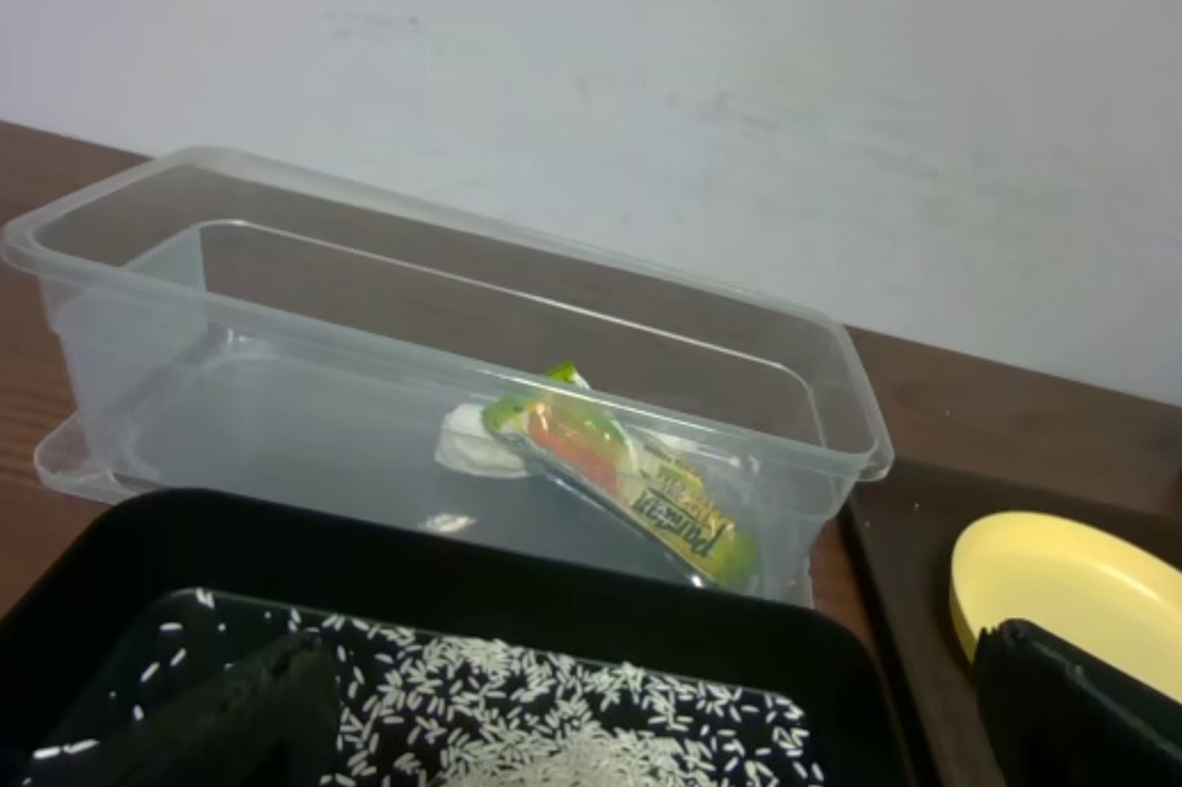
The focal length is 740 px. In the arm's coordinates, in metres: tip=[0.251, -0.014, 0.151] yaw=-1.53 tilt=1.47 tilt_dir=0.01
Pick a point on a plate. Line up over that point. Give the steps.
Plate: at (1043, 571)
Where the gripper would land: below the picture
Offset right in the picture ≈ 0.268 m
Offset up in the picture ≈ 0.231 m
Picture right, in the arm's axes = (cos(yaw), sin(yaw)) = (cos(-1.53), sin(-1.53)) = (0.041, -0.999)
Picture up, in the arm's axes = (-sin(yaw), cos(yaw)) = (0.999, 0.041)
Move = offset right * picture right + offset up * picture up = 0.268 * (0.041, -0.999) + 0.231 * (0.999, 0.041) = (0.242, -0.258) m
New position = tip + move = (0.251, -0.014) + (0.242, -0.258) = (0.493, -0.272) m
Distance to move = sqrt(0.242^2 + (-0.258)^2) = 0.354 m
Lined up already (within 0.02 m)? 0.354 >= 0.02, so no
